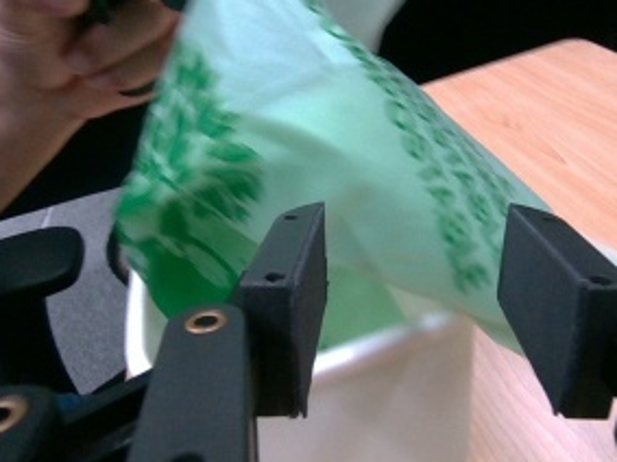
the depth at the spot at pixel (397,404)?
19.1 cm
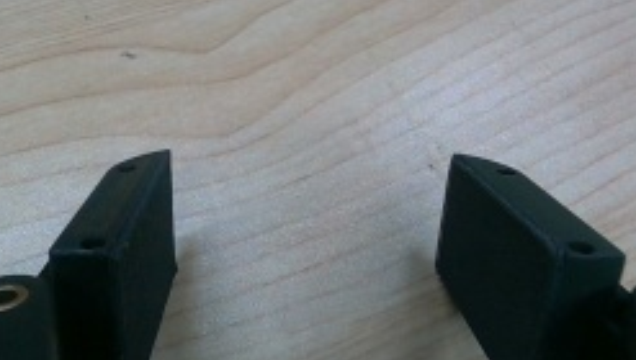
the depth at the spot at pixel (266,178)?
11.8 cm
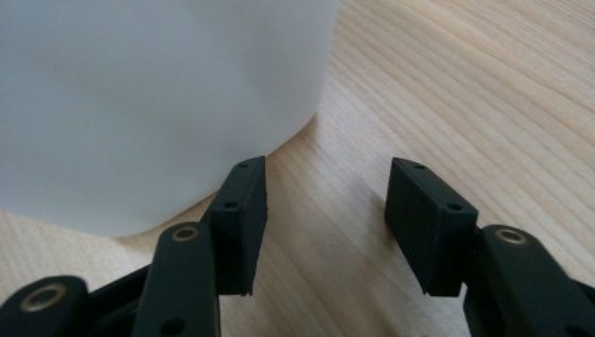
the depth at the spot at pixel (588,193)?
11.4 cm
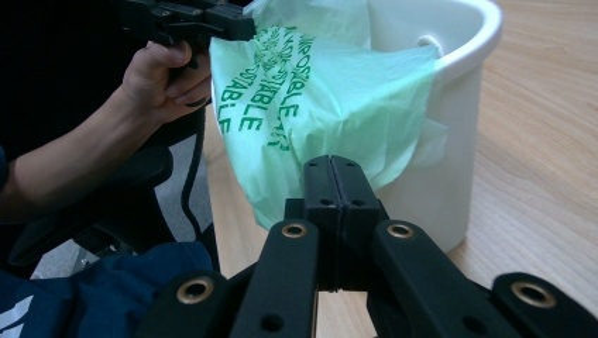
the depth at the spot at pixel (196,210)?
137.1 cm
